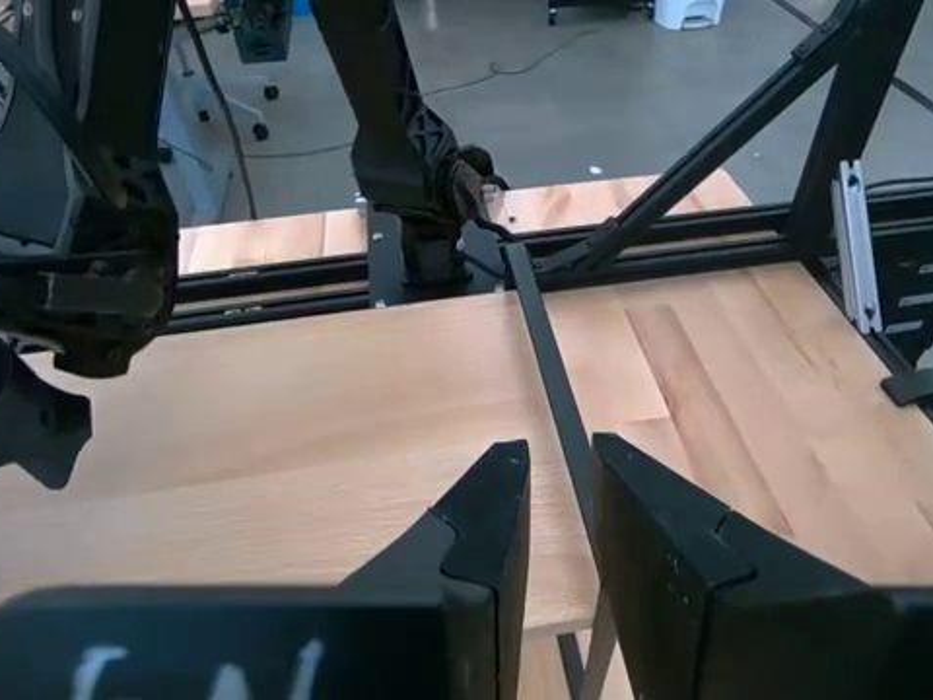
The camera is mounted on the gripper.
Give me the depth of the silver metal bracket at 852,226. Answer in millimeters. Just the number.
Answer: 555
